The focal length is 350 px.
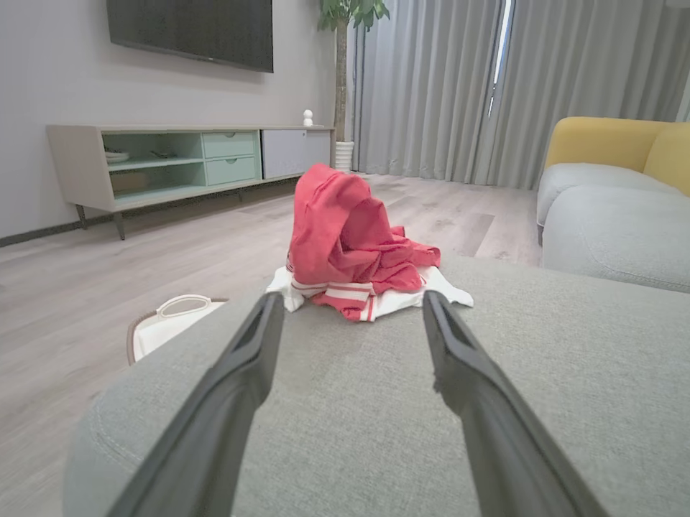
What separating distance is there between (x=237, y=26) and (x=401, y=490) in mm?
2752

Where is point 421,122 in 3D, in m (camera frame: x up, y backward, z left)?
(1.420, -3.707, -0.801)

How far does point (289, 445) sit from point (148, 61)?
2.318 metres

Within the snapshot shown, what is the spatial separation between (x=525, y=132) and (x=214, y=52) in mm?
2741

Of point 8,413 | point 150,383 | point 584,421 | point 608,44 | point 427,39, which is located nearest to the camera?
point 584,421

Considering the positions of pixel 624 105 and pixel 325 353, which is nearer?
pixel 325 353

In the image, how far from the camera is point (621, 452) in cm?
20.5

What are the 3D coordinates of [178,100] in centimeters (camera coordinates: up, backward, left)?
(94.3, -213.1, 99.3)

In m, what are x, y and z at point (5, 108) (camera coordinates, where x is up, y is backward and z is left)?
(0.629, -1.436, 1.412)

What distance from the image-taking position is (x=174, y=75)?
2079 mm

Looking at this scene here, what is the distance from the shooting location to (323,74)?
3371mm

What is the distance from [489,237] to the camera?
190.5 centimetres

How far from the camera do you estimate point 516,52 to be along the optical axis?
3.169 metres

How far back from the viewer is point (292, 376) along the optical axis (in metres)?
0.278

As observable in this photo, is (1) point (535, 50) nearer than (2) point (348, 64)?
Yes

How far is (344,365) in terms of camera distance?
0.942ft

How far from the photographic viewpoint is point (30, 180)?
5.163 ft

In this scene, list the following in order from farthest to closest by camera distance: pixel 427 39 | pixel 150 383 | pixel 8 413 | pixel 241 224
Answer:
pixel 427 39 > pixel 241 224 > pixel 8 413 > pixel 150 383

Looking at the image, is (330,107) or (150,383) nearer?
(150,383)

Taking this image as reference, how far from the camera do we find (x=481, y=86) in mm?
3369

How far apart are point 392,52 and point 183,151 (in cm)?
263.3

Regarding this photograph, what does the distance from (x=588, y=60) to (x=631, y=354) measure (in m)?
3.678

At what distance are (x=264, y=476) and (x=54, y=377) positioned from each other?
85.3 cm
